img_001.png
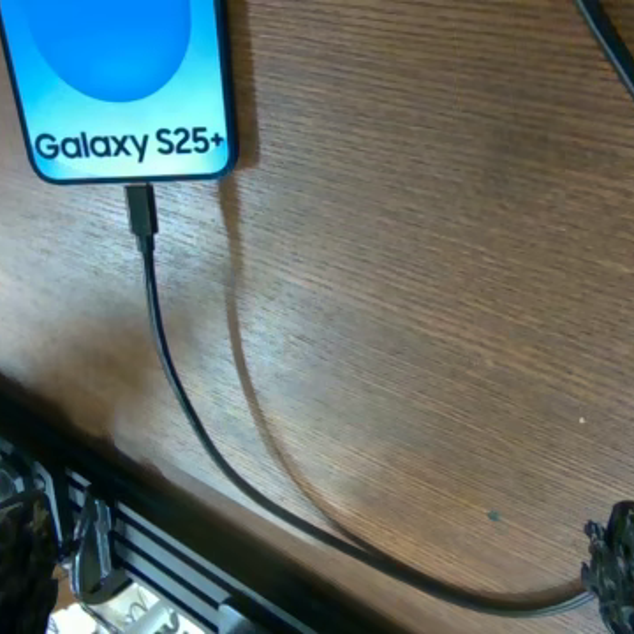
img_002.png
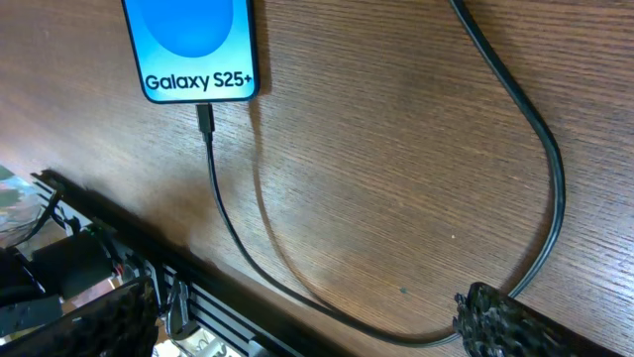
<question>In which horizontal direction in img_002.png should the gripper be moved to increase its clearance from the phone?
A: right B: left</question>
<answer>A: right</answer>
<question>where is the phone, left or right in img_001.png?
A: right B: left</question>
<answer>B: left</answer>
